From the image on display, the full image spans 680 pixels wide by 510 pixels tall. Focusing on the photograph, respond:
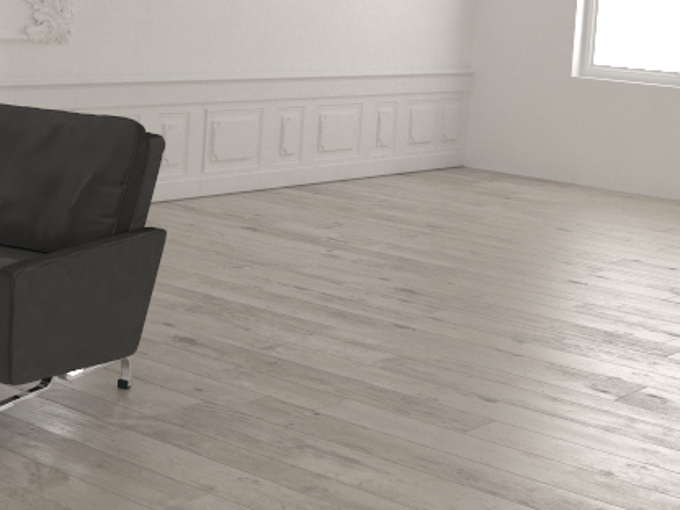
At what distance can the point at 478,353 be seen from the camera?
19.9 feet

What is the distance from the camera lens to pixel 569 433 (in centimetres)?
510

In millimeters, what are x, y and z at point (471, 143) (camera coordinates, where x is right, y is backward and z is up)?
(1069, -11964, 921)

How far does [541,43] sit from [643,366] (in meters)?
5.81

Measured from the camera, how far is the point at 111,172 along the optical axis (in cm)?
488

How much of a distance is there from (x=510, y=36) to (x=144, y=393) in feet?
23.6

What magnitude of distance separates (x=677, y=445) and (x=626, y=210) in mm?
5354

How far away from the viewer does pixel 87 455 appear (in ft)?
14.6

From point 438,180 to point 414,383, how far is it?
18.5 ft

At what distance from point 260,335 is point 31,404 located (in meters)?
1.37

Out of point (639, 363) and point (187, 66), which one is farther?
point (187, 66)

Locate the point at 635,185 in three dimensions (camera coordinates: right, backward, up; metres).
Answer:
(2.20, -11.19, 0.54)

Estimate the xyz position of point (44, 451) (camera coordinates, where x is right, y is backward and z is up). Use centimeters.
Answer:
(-90, -443, -60)

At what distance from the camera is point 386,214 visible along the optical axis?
9.30 m

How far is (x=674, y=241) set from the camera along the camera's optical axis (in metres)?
9.17

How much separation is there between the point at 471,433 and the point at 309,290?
209cm

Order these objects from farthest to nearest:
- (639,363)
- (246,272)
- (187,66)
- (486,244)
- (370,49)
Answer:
(370,49)
(187,66)
(486,244)
(246,272)
(639,363)

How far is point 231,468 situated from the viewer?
175 inches

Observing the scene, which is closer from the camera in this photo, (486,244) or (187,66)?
(486,244)

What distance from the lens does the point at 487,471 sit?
4.65 metres

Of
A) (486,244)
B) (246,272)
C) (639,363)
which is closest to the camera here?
(639,363)

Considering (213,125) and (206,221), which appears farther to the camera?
(213,125)

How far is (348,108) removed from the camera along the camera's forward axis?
10.6m
